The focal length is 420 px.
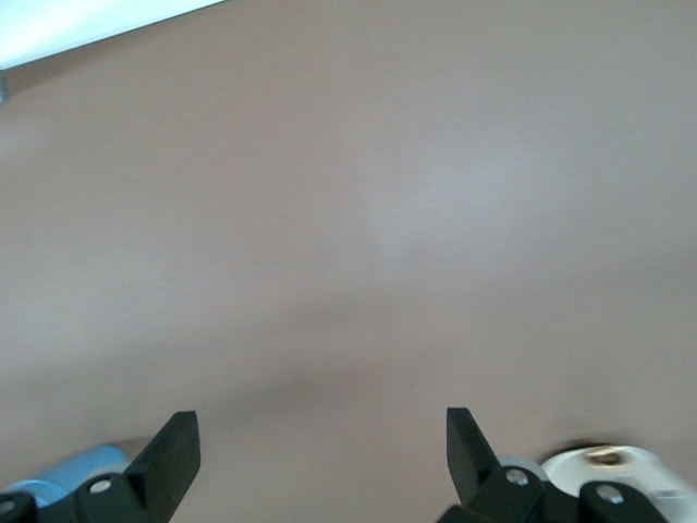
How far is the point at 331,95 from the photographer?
0.49m

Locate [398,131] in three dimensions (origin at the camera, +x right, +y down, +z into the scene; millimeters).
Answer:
(54, -152, 486)

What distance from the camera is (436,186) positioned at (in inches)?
19.09

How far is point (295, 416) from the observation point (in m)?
0.51

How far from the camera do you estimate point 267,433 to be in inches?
20.14

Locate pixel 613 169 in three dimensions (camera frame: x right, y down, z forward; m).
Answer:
(0.295, -0.105, 0.469)

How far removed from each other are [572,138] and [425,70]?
183 mm

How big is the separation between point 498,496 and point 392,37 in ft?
1.63

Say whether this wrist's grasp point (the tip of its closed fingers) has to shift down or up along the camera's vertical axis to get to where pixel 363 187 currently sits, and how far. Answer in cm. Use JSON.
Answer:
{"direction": "up", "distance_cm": 14.7}

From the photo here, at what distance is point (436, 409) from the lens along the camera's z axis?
49.5 centimetres

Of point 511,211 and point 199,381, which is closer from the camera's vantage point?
point 511,211

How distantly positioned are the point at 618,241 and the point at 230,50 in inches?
19.69

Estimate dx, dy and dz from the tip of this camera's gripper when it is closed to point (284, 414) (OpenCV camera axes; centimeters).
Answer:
(-7.0, 12.3, 34.5)

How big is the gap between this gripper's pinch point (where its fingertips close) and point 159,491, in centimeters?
6.3

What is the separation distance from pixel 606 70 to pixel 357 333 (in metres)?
0.41

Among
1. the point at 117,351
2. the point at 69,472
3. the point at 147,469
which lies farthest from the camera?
the point at 117,351

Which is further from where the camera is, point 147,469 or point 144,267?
point 144,267

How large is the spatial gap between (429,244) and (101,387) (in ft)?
1.45

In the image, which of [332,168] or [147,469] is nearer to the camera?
[147,469]

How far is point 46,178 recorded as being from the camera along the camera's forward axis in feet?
1.70

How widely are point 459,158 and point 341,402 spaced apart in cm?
31.7

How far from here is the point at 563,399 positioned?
0.48 m

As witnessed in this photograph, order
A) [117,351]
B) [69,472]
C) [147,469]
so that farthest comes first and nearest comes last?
[117,351]
[69,472]
[147,469]

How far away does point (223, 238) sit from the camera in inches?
19.93

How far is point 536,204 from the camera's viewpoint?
47.7 centimetres

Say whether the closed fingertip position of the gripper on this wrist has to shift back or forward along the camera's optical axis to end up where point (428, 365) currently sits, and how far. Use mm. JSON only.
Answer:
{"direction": "forward", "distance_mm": 330}

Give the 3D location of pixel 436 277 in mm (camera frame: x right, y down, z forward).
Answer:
(98, 16, 489)
